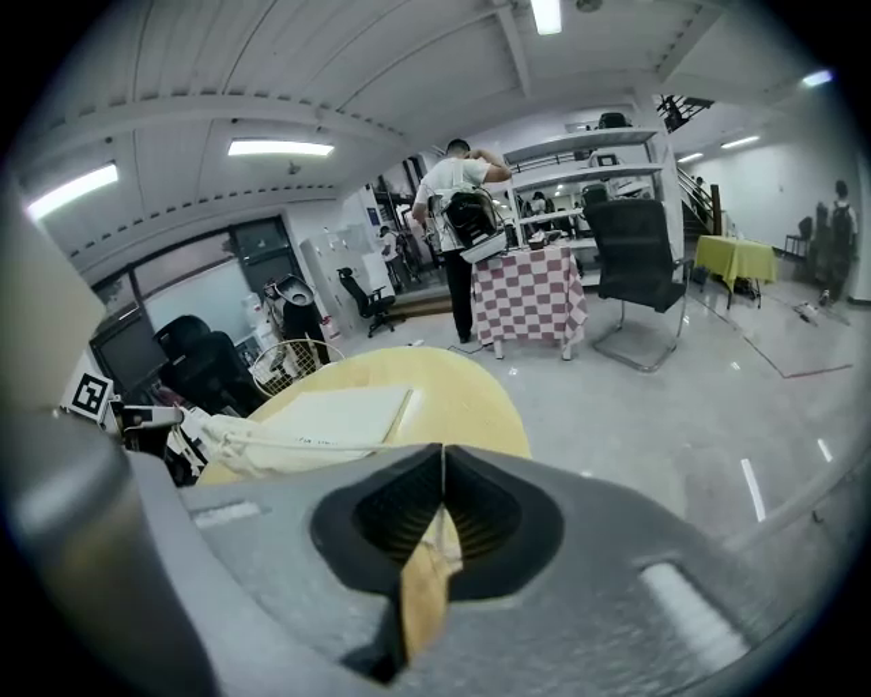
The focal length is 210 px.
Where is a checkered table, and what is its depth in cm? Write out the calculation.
Location: (531, 296)
Edge pixels: (474, 303), (585, 299)
Apparent size = sqrt((585 - 474)^2 + (303 - 299)^2) = 111 px
Real size: about 71.2 cm
Depth = focal length * real size / apparent size = 210 * 71.2 / 111 = 134.7 cm
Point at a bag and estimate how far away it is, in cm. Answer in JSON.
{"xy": [321, 419], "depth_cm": 29.8}
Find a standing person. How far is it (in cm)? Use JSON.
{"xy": [440, 180], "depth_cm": 132.6}
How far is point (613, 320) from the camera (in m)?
1.614
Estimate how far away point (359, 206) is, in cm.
425.5
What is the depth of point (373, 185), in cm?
500.5
